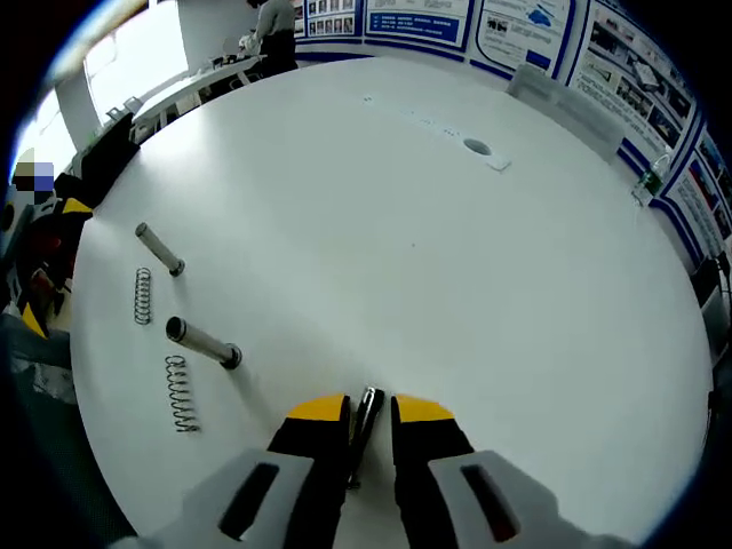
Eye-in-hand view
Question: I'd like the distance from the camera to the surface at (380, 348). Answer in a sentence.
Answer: Seen from the camera, the surface at (380, 348) lies at a depth of 13.8 centimetres.

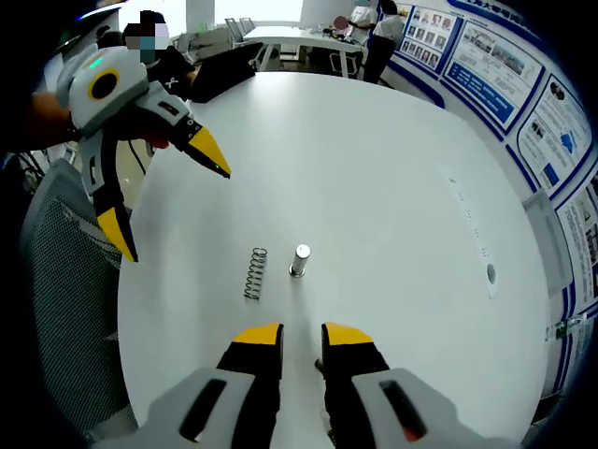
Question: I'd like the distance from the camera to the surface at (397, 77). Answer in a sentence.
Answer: Seen from the camera, the surface at (397, 77) lies at a depth of 219.8 centimetres.

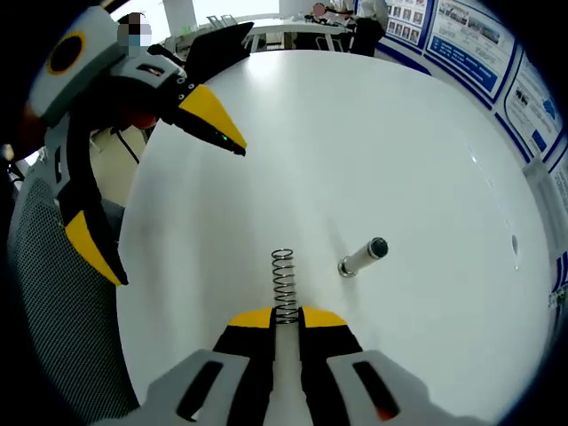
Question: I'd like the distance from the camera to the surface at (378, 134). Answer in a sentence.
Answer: Seen from the camera, the surface at (378, 134) lies at a depth of 21.1 centimetres.

